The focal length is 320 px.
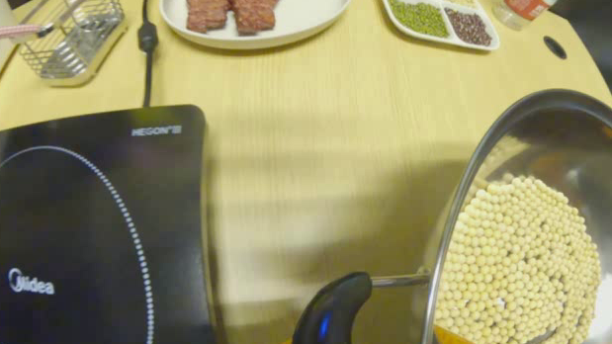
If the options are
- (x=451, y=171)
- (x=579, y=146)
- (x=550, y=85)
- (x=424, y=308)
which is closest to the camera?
(x=424, y=308)

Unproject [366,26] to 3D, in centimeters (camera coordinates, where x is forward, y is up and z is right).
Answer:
(31.6, 18.8, 6.0)

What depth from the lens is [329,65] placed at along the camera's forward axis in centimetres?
28.9

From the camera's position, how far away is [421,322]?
0.089 m

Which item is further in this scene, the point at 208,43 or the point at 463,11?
the point at 463,11

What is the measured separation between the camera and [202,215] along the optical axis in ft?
0.579

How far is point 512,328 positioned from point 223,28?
1.236 ft

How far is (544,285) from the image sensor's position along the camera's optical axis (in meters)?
0.157

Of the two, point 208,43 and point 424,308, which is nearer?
point 424,308

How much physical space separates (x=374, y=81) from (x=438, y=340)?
0.259m

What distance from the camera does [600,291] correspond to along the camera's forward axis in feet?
0.508

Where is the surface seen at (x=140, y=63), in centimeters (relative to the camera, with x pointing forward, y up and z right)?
(26.3, 12.0, -16.6)

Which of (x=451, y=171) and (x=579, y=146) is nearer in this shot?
(x=579, y=146)

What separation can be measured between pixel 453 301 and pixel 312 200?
0.436 feet

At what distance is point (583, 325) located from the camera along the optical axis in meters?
0.145

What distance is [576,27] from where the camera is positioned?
44.2 centimetres

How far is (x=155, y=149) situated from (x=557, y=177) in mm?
278

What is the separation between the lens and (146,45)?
9.20 inches

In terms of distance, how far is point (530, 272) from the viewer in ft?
0.526

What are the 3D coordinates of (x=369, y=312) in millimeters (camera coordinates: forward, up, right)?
(214, -122, 45)

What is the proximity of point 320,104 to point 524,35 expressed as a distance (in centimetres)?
39.2

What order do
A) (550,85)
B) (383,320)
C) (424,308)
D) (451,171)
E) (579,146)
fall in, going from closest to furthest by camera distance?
(424,308)
(579,146)
(383,320)
(451,171)
(550,85)

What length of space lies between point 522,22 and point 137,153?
53.0 cm
